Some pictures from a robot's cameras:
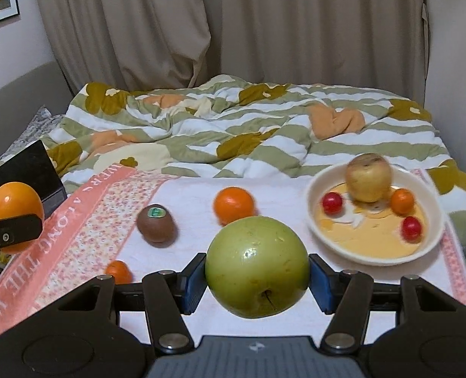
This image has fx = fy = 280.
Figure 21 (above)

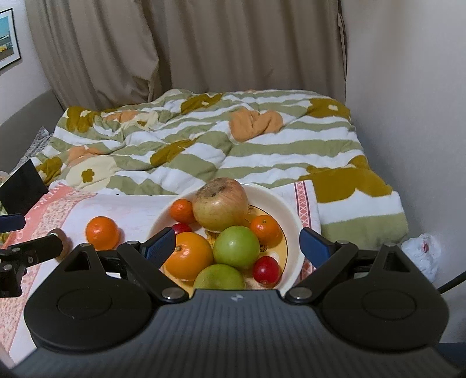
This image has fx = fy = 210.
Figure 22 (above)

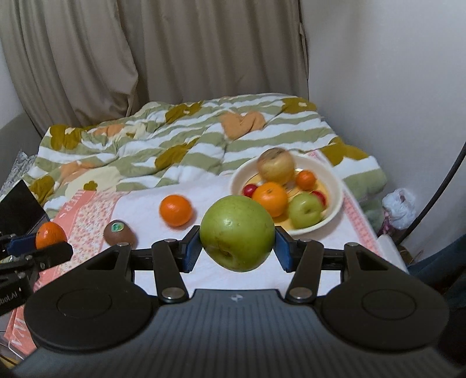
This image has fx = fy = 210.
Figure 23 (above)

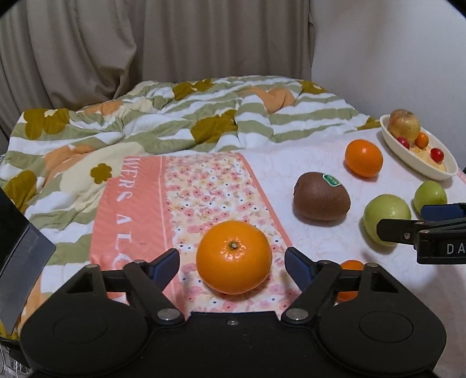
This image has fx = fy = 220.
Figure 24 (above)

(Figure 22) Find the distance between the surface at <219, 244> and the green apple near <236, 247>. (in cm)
2.0 centimeters
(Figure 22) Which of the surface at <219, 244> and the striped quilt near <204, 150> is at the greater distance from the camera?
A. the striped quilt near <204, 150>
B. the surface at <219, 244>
A.
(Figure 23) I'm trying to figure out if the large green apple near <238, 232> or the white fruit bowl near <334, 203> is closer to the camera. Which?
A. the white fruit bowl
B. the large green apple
B.
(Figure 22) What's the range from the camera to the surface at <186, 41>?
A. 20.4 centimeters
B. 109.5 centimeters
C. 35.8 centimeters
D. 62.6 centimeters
B.
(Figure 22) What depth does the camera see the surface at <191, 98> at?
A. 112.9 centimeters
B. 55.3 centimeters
A.
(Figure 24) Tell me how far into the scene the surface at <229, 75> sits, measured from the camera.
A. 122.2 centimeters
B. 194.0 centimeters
A.
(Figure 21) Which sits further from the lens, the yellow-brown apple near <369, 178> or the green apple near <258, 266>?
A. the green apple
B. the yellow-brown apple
B.
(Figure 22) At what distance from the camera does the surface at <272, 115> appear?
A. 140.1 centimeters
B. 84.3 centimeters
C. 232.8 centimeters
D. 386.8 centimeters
B.
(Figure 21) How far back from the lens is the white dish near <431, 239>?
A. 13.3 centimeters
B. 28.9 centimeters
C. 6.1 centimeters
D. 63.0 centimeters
B.
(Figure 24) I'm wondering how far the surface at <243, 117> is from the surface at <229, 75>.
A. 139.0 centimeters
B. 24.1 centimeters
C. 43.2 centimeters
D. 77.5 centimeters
D.
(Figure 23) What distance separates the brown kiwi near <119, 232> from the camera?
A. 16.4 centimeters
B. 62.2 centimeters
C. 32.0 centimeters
C.
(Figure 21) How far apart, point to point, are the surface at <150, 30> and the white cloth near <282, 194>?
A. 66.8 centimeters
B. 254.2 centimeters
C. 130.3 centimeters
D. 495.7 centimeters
C.
